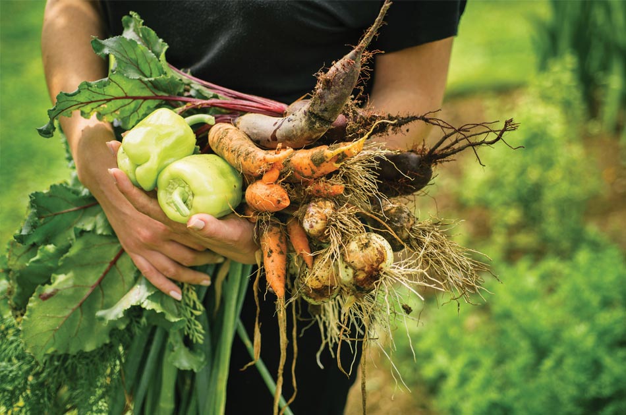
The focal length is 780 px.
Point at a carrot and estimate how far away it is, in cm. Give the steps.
Position in the image: (242, 150)
Edge pixels: (209, 134), (273, 165)
Size in the image = sqrt((273 - 209)^2 + (165 - 134)^2) = 71 px
Physical size ≈ 6.4 cm
Distance = focal length * physical size / size in the image = 780 * 6.4 / 71 = 70.3 cm
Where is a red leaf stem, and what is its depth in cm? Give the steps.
Position in the image: (235, 93)
Edge pixels: (169, 66), (284, 109)
Size in the image = sqrt((284 - 169)^2 + (109 - 66)^2) = 123 px
Physical size ≈ 11.8 cm
Distance = focal length * physical size / size in the image = 780 * 11.8 / 123 = 74.8 cm
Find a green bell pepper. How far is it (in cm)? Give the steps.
Position in the image: (157, 145)
Edge pixels: (124, 172), (203, 114)
Size in the image = sqrt((203 - 124)^2 + (172 - 114)^2) = 98 px
Physical size ≈ 8.6 cm
Distance = focal length * physical size / size in the image = 780 * 8.6 / 98 = 68.4 cm
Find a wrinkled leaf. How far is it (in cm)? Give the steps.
Position in the image: (113, 100)
Edge pixels: (37, 129), (182, 85)
Size in the image = sqrt((182 - 37)^2 + (129 - 85)^2) = 152 px
Physical size ≈ 14.2 cm
Distance = focal length * physical size / size in the image = 780 * 14.2 / 152 = 72.9 cm
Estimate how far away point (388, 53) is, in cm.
78.0
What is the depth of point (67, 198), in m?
0.79
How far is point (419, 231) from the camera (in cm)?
74.1
